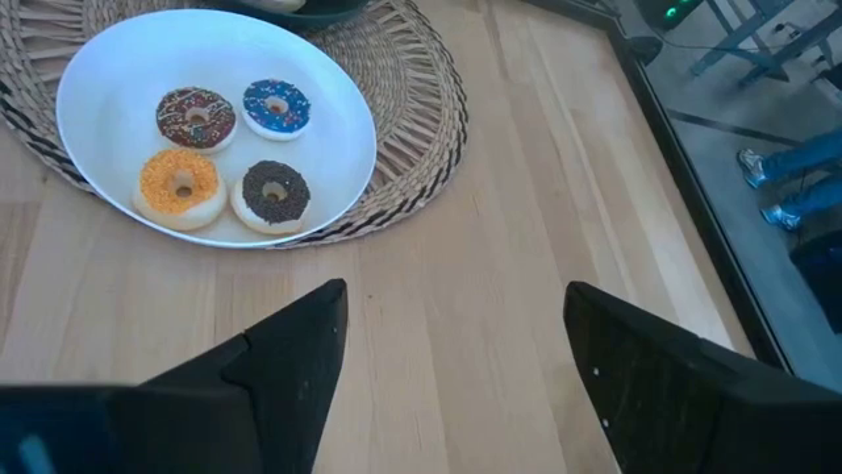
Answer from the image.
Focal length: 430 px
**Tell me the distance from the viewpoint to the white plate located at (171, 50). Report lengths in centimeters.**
About 30.6 cm from the camera.

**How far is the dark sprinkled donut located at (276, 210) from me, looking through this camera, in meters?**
The camera is 0.272 m from the dark sprinkled donut located at (276, 210).

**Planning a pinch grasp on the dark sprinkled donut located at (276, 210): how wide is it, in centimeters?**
Probably around 4.6 cm.

